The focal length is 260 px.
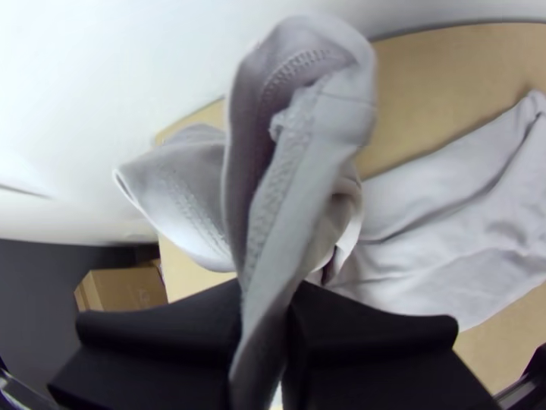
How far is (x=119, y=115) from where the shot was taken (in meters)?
0.346

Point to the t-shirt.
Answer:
[299,152]

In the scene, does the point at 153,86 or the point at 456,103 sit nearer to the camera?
the point at 456,103

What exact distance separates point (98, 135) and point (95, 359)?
460 millimetres

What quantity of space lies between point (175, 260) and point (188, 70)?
275 millimetres

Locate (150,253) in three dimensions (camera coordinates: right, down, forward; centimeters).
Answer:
(-75.1, 30.0, 146.9)

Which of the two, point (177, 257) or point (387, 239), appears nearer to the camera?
point (387, 239)

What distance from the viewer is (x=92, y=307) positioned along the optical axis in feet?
2.750

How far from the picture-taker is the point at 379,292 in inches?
10.15

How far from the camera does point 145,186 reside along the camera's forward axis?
10.8 centimetres

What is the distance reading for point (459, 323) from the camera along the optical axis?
213mm

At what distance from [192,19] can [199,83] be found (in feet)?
0.379

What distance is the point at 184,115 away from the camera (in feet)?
1.316

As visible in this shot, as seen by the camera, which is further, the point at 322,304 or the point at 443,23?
the point at 443,23

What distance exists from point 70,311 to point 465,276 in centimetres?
139.7

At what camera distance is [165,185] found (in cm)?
10.7

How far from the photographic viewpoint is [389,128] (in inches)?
10.99

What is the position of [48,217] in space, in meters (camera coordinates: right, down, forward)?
(-0.732, 0.038, 0.620)
